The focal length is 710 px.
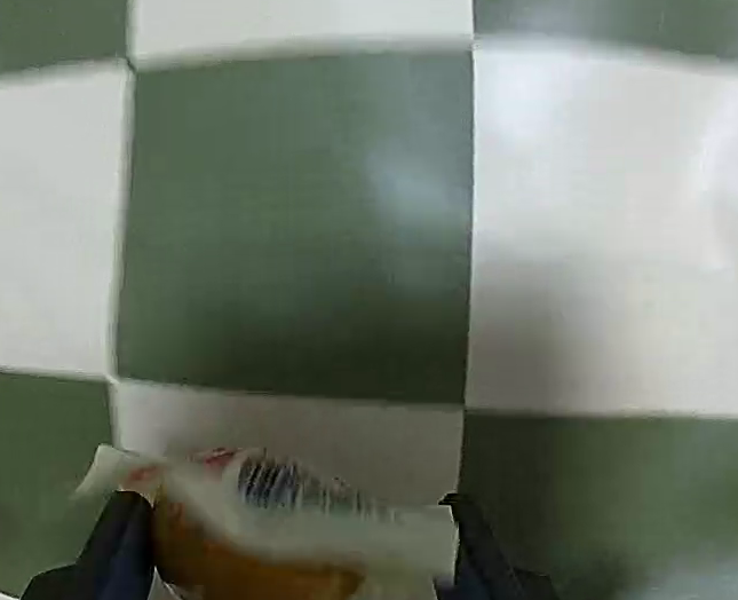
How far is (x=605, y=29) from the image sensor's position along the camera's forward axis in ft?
0.472

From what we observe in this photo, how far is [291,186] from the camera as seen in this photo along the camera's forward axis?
155 millimetres

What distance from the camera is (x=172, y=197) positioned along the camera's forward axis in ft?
0.522

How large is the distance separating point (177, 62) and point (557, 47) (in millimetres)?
88

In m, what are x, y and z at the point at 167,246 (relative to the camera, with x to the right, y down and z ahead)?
(-0.047, -0.013, 0.159)

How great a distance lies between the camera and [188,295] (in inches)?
6.26

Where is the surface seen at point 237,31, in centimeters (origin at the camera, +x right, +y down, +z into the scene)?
(-3.0, -6.4, 15.6)

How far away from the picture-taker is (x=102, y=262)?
162mm

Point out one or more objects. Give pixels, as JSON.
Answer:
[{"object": "clear-wrapped orange-brown snack", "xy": [261, 559]}]

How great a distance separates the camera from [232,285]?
15.7 centimetres

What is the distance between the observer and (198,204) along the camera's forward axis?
0.158 meters

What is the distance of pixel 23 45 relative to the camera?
0.165 metres
